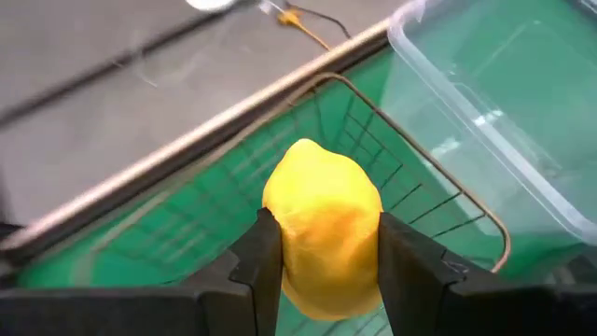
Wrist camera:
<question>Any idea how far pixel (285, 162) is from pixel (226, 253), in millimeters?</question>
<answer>46 millimeters</answer>
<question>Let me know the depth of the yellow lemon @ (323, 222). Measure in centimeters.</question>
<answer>9.2 centimeters</answer>
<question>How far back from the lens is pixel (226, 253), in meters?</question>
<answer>0.074 meters</answer>
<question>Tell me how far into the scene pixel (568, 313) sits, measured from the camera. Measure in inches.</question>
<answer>1.4 inches</answer>
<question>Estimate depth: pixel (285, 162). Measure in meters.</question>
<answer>0.112 meters</answer>
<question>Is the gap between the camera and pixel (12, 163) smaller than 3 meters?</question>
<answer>yes</answer>
